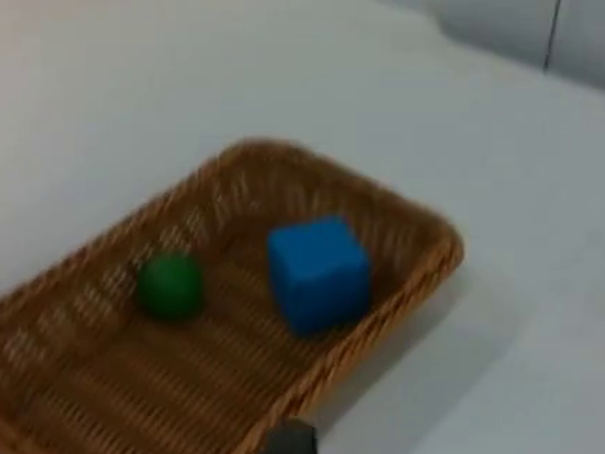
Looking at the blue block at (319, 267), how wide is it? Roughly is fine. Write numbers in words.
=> six centimetres
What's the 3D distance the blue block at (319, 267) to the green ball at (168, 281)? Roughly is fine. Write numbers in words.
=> ten centimetres
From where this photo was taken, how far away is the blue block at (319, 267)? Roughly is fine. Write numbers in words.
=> fifty-two centimetres
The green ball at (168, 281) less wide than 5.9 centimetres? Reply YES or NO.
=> YES
